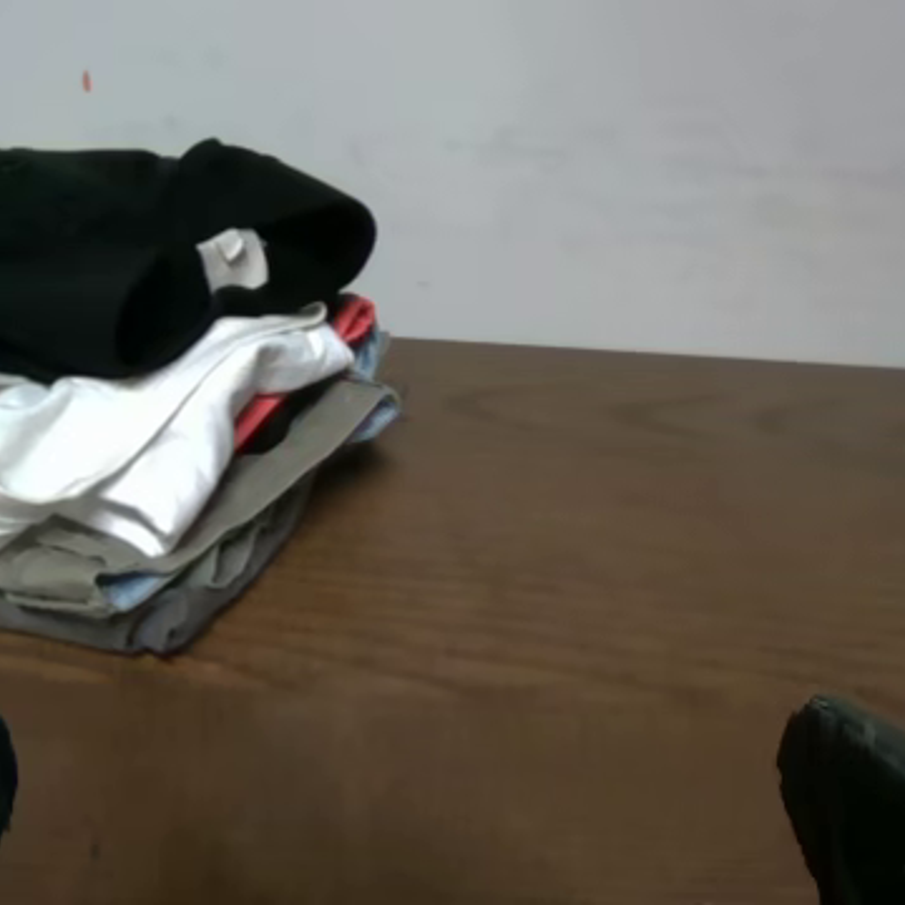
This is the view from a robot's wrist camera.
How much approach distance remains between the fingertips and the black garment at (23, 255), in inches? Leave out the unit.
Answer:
10.5
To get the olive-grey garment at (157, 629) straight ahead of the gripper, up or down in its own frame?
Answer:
down
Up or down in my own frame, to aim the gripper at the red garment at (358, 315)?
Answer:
down
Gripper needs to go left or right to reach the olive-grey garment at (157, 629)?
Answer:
left
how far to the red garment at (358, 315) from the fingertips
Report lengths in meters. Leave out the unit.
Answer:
0.349
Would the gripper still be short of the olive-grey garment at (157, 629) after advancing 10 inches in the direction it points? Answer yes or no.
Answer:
no
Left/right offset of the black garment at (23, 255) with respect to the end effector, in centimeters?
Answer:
left 15.6
